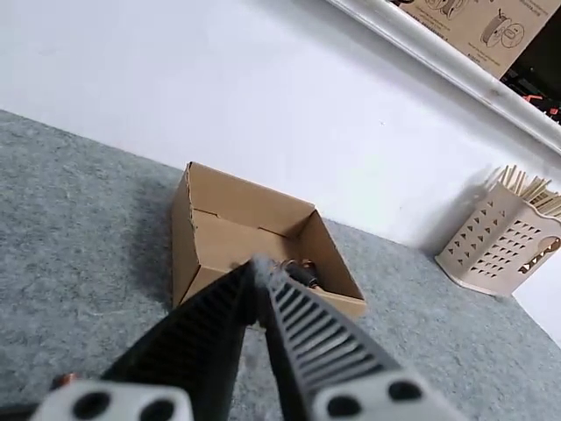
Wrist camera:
1. What's farther from the viewpoint: point (293, 171) or point (139, 146)?
point (293, 171)
2. What's farther from the viewpoint: the box at (228, 219) or point (270, 387)?
box at (228, 219)
3. What's farther from the viewpoint: point (259, 343) or point (283, 163)?
point (283, 163)
4. What's farther from the viewpoint: point (397, 128) or point (382, 329)?
point (397, 128)
5. Let me check the distance from the box at (228, 219) to point (382, 329). [cm]
19.7
6. Estimate how far point (139, 146) lies from point (270, 387) in the physical scene. [cm]
30.0
